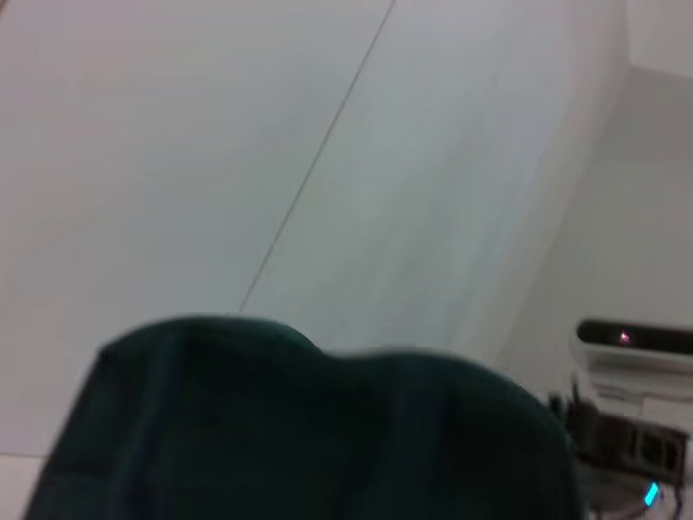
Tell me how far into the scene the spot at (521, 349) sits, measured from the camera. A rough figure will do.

157 centimetres

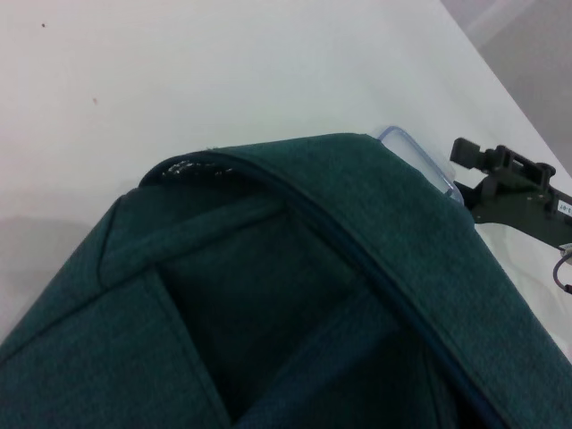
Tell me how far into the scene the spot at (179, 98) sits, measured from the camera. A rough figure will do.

40 centimetres

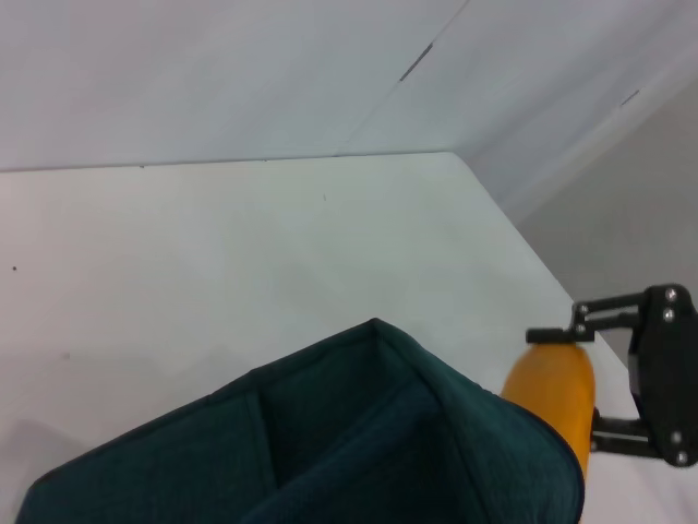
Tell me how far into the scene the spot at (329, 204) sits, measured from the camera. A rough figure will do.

63 centimetres

